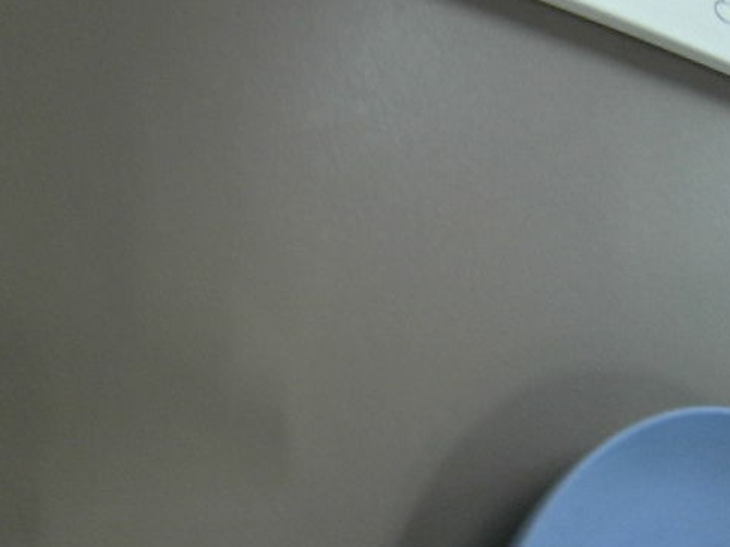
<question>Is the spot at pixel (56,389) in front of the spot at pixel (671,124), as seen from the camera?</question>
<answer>yes</answer>
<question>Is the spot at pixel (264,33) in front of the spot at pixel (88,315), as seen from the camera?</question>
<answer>no</answer>
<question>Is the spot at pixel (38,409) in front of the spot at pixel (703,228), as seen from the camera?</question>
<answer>yes</answer>
